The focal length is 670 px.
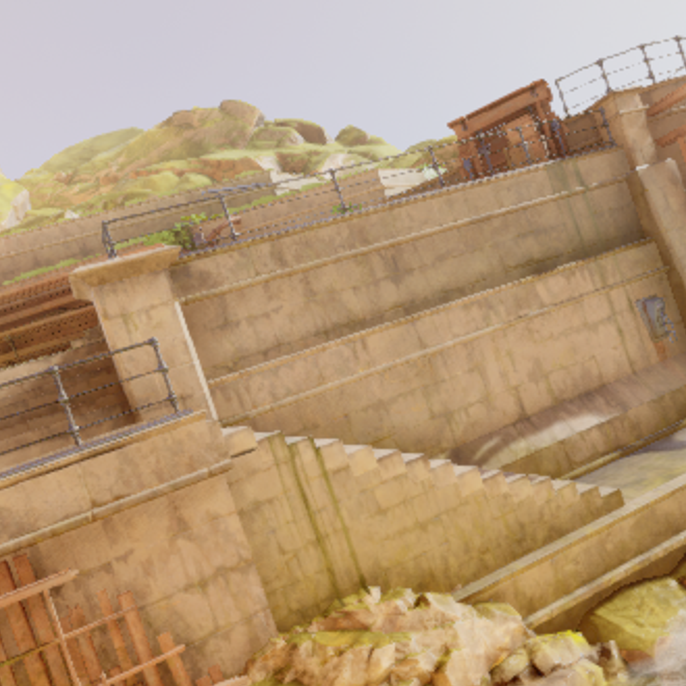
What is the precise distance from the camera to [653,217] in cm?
1405

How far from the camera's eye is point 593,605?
924 cm

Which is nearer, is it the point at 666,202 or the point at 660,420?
the point at 660,420

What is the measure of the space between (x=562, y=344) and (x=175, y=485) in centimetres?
843

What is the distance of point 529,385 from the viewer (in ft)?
41.6

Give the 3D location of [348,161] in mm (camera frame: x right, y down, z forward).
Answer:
(237, -7958, 29469)

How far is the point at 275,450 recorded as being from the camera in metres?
8.26

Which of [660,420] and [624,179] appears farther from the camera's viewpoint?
[624,179]

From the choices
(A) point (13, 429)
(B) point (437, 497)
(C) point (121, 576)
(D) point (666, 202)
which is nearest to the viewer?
(C) point (121, 576)

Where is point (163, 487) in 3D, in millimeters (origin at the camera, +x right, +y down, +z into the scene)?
(-2064, 1670, 7604)

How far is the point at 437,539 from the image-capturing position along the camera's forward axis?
28.9 feet

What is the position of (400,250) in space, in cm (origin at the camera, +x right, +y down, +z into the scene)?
(107, -170, 1242)

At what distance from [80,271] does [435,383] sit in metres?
6.24

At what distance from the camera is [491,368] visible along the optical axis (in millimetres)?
12475

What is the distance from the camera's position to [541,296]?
13.1 metres

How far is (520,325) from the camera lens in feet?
42.0

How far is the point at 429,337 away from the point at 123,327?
5.32 meters

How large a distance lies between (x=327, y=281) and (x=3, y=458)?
5848 mm

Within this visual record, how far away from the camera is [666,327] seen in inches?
533

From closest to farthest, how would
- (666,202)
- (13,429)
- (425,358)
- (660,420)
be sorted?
1. (13,429)
2. (425,358)
3. (660,420)
4. (666,202)

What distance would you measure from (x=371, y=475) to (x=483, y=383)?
4472 mm

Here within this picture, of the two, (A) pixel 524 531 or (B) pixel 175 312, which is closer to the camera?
(A) pixel 524 531

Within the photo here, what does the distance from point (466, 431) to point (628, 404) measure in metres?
3.45
